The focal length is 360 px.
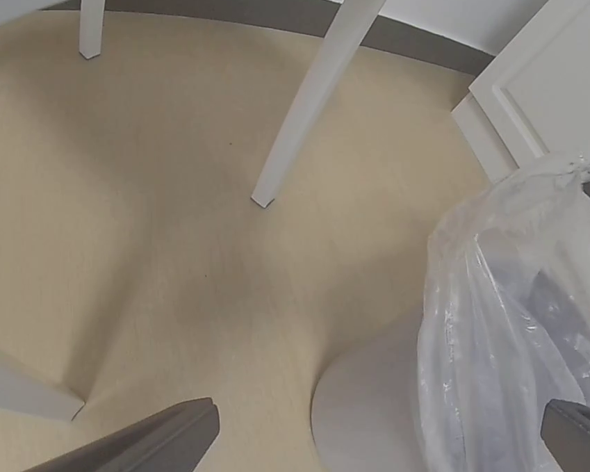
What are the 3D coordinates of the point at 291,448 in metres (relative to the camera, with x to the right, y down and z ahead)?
(-0.012, 0.227, 0.358)

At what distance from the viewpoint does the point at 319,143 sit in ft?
1.937

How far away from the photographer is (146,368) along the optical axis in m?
0.354

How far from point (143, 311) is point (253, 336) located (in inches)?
4.86

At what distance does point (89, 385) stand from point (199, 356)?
115mm

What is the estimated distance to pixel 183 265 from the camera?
16.52 inches

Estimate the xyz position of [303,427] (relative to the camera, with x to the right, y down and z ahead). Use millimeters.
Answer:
(2, 210, 372)

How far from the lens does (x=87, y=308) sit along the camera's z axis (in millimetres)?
361

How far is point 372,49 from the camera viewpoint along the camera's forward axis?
0.824 metres

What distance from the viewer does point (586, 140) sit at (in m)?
0.503

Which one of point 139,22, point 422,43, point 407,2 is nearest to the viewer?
point 139,22

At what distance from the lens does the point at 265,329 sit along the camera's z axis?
0.416 metres

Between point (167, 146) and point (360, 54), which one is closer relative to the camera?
point (167, 146)

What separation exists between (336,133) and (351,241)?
0.709 feet

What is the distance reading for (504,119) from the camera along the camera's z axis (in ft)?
2.162

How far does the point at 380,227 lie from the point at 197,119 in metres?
0.324

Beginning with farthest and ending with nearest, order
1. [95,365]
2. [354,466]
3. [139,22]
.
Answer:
[139,22] > [95,365] > [354,466]

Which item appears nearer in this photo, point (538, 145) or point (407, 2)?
point (538, 145)

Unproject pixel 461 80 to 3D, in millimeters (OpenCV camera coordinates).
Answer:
(487, -477, 948)

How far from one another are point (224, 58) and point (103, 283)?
1.440ft

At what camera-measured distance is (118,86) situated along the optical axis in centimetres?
50.4

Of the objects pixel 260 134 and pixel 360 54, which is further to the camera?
pixel 360 54

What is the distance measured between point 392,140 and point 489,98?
0.267 metres
